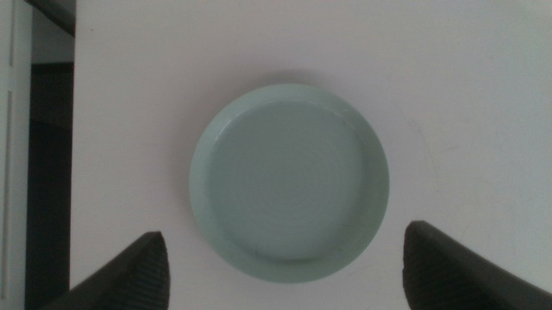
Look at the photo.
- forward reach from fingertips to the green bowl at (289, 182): 9.5 in
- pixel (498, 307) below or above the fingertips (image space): below
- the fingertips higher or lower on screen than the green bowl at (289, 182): lower
